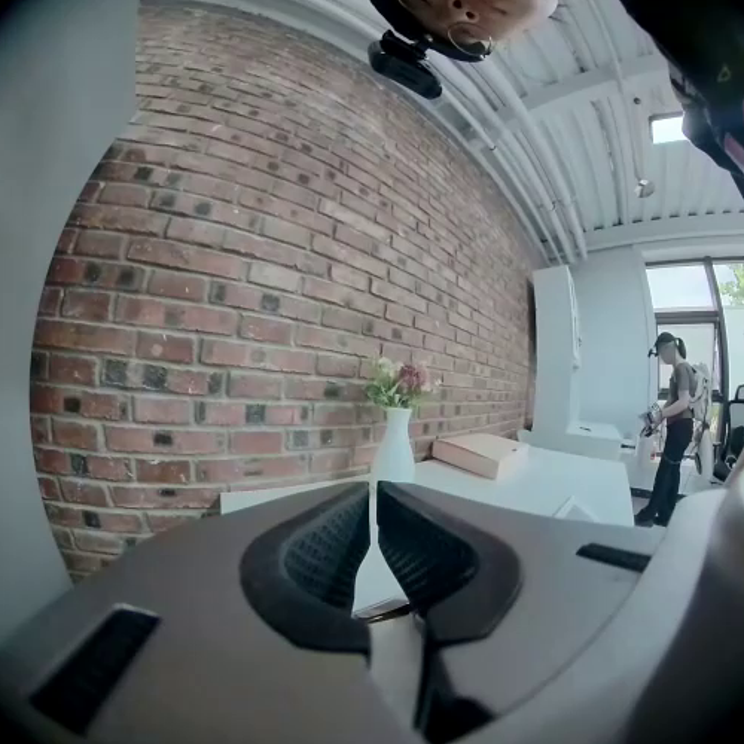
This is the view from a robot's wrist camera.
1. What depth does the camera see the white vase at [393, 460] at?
501mm
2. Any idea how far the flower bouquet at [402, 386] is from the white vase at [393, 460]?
174mm
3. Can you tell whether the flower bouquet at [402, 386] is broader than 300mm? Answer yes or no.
No
